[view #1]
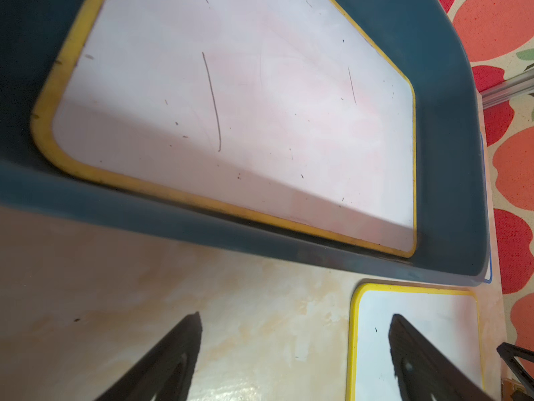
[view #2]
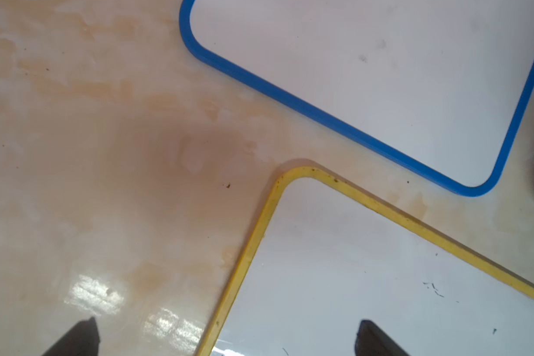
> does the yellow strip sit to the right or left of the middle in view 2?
Right.
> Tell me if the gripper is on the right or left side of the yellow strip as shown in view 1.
Right.
